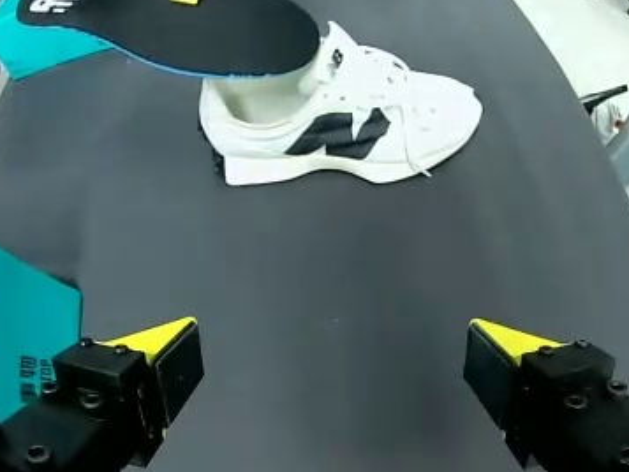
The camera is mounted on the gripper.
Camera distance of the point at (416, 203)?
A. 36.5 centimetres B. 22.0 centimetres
A. 36.5 centimetres
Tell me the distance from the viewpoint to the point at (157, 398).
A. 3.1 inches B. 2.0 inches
A. 3.1 inches
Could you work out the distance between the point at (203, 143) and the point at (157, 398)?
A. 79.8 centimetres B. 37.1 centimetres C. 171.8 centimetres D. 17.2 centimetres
B. 37.1 centimetres
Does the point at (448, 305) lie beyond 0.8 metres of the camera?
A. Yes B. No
B. No
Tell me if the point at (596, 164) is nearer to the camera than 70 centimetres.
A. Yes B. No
A. Yes
